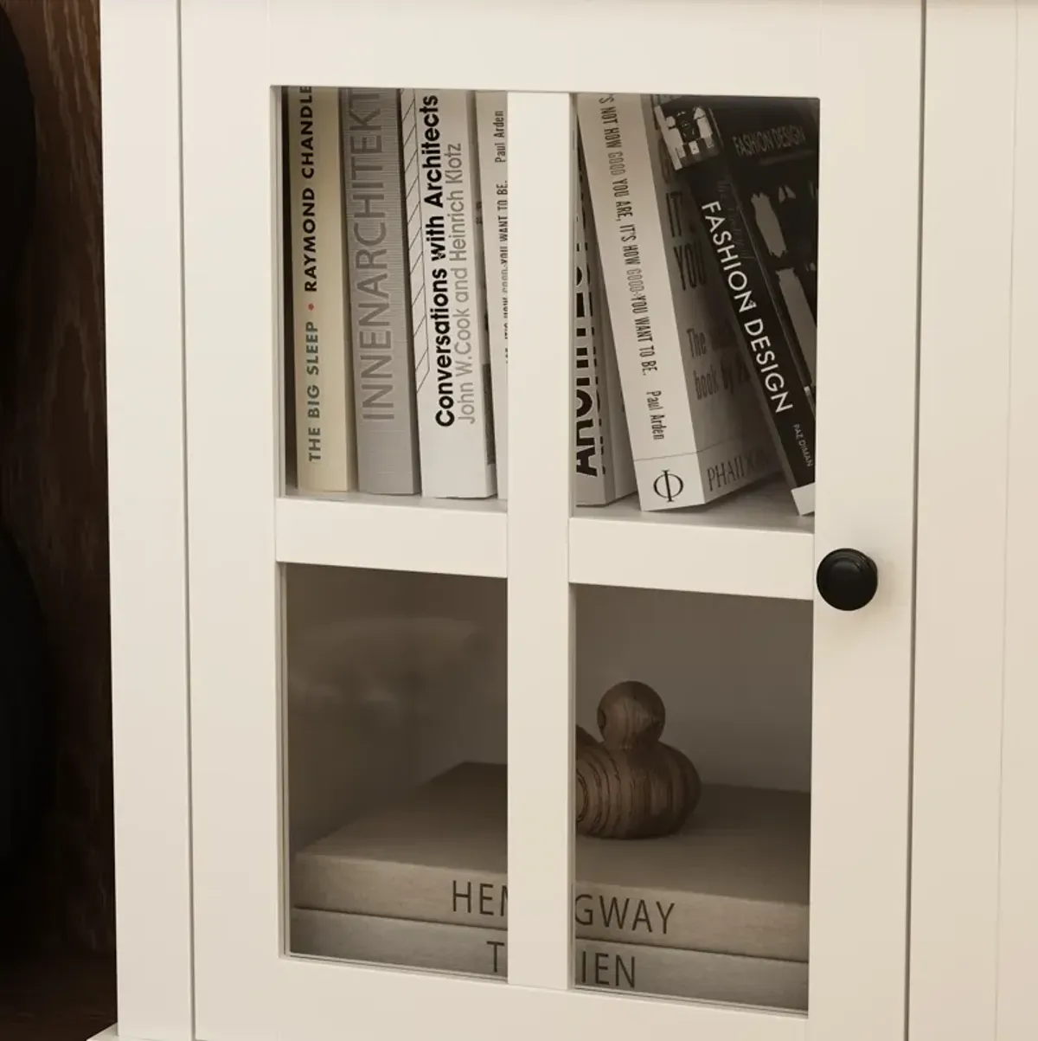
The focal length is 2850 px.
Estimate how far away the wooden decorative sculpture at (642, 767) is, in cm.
138.3
